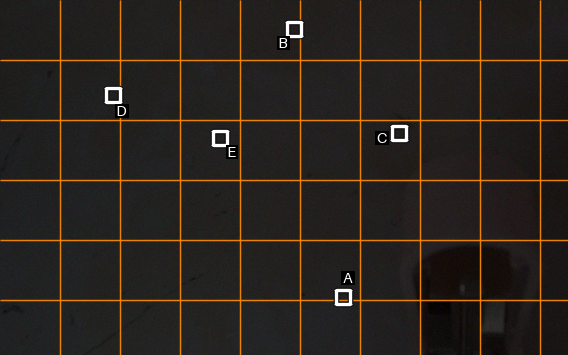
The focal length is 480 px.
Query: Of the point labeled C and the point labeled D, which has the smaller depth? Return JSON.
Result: {"estimate": "point labeled C"}
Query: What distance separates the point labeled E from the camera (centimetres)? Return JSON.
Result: {"estimate_cm": 15.6}
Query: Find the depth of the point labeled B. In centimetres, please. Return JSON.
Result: {"estimate_cm": 15.3}
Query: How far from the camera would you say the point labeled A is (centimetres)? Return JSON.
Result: {"estimate_cm": 13.7}
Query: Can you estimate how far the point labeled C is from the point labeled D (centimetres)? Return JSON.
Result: {"estimate_cm": 8.7}
